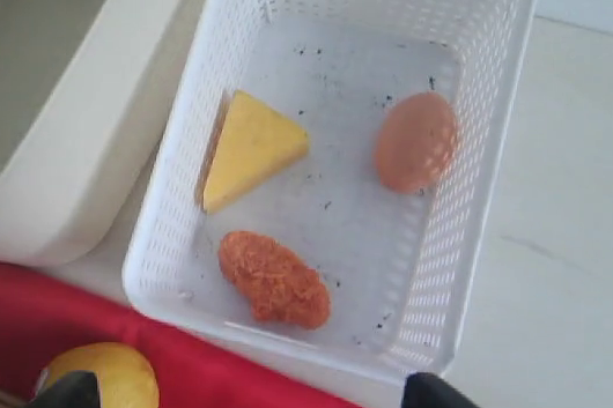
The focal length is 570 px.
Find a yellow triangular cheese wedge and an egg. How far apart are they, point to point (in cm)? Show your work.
Yellow triangular cheese wedge: at (259, 141), depth ~ 31.1 cm
Egg: at (416, 139), depth ~ 30.1 cm
Gap across the image ~ 8.2 cm
Depth gap = 31.1 - 30.1 = 1.0 cm
Straight-line distance = sqrt(gap across the image**2 + depth gap**2) = sqrt(8.2**2 + 1.0**2) = 8.3 cm
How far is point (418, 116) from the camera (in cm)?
30.2
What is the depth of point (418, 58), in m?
0.344
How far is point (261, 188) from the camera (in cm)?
34.0
